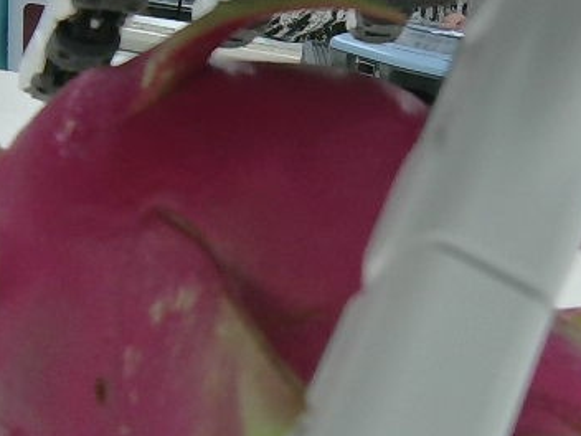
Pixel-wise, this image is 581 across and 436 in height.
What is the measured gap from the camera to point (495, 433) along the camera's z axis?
0.217ft

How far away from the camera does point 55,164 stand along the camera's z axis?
4.80 inches

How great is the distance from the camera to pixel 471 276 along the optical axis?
0.066 meters

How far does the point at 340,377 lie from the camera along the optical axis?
69 mm

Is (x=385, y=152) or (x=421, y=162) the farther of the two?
(x=385, y=152)

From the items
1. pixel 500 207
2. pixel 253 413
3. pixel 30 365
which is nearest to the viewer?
pixel 500 207

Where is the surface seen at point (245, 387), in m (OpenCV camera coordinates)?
(-0.006, 0.024, 0.109)

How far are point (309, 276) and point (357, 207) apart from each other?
0.042ft

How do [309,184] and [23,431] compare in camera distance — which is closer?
[309,184]

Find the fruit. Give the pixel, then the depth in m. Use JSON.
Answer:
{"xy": [175, 286], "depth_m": 0.113}

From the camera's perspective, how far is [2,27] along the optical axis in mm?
709

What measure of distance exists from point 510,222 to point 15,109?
38.0 centimetres

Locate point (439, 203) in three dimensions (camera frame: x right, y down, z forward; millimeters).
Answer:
(13, -1, 68)

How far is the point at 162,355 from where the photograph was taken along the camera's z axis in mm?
114

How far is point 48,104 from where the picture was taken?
0.414ft

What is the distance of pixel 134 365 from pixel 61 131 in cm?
3.9

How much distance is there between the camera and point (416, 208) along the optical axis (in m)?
0.069

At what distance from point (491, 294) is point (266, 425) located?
0.052 metres
